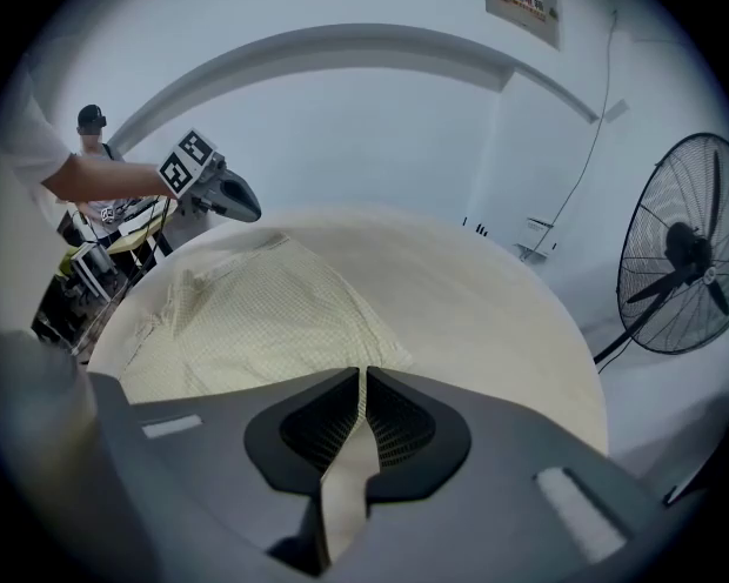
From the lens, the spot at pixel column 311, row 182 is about 86.5 cm away.
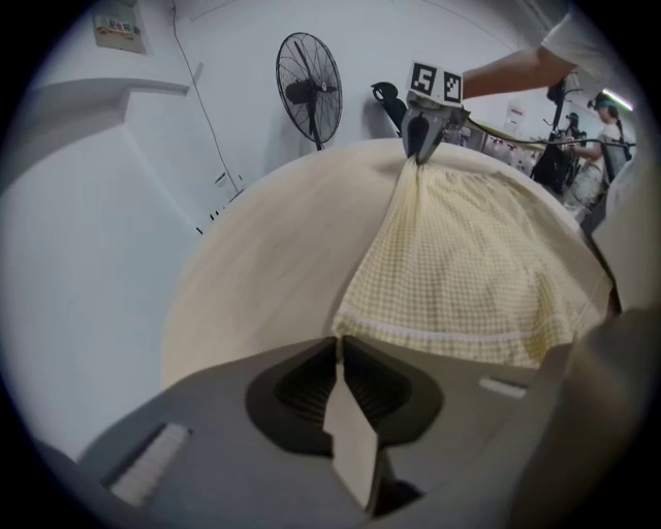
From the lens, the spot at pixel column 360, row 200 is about 26.6 cm away.
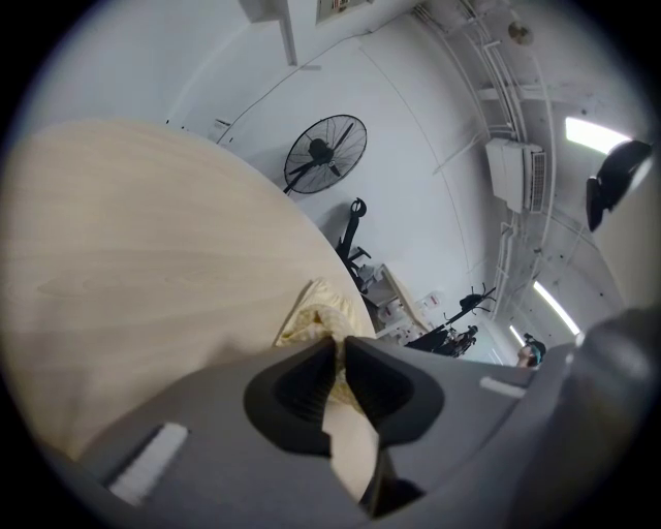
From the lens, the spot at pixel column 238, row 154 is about 119.8 cm away.
